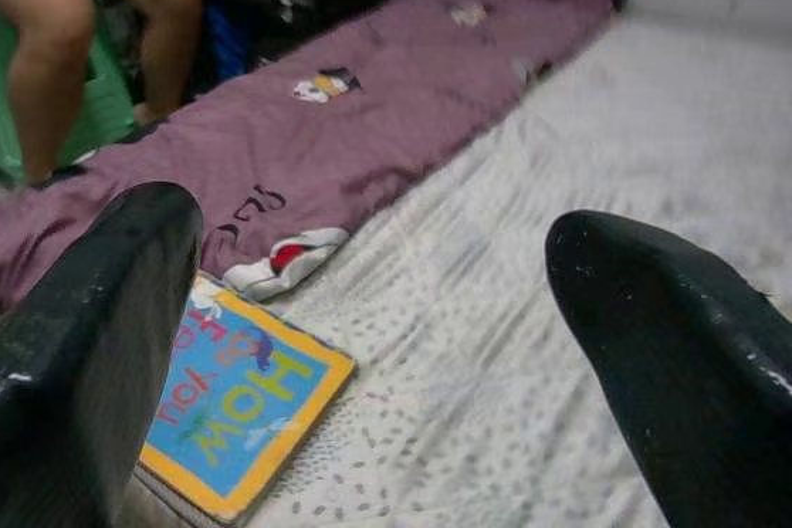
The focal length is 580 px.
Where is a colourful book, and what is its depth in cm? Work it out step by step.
Position in the image: (247, 393)
Opposite edges: (178, 496), (277, 319)
Size in pixels = √((277 − 178)² + (496 − 319)²) = 203 px
Physical size ≈ 17.0 cm
Distance from the camera = focal length × physical size ÷ size in pixels = 580 × 17.0 ÷ 203 = 48.6 cm
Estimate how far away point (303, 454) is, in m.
0.442
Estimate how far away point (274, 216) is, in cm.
64.8
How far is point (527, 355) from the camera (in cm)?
51.6
